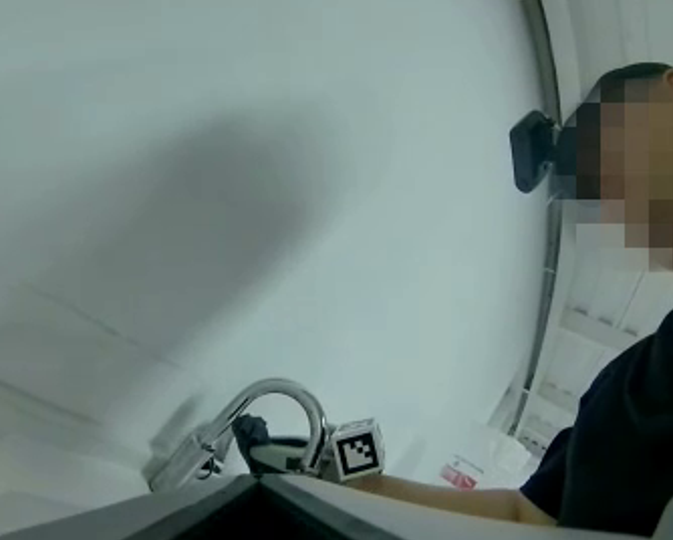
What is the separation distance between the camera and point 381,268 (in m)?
0.677

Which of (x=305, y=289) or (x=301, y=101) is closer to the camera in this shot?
(x=301, y=101)

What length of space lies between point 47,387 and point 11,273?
0.149m

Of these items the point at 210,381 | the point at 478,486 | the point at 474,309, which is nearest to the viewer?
the point at 210,381

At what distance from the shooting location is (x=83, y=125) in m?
0.245

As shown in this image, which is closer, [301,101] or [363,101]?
[301,101]

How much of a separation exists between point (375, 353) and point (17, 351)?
70.9cm

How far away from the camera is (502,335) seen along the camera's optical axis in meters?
1.785

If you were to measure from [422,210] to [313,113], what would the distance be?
38.0 centimetres

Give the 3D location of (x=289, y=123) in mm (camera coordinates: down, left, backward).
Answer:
(-214, 60, -435)

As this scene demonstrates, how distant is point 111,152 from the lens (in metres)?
0.272

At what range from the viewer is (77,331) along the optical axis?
26.8 cm

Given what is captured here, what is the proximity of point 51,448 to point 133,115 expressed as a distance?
16.50 inches

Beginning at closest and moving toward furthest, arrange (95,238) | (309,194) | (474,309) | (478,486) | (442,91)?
(95,238) → (309,194) → (442,91) → (478,486) → (474,309)

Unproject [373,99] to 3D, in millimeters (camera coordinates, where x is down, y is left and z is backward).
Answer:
(-310, -77, -555)

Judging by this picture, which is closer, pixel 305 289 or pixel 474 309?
pixel 305 289

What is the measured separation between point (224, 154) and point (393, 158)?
1.204 ft

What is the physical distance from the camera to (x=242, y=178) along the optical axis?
397mm

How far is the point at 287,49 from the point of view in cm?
40.6

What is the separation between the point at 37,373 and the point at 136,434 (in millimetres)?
172

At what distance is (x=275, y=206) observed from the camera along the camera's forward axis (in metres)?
0.444

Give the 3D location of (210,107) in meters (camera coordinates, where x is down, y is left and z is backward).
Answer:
(-0.207, 0.144, -0.346)

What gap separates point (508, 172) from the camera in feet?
3.912
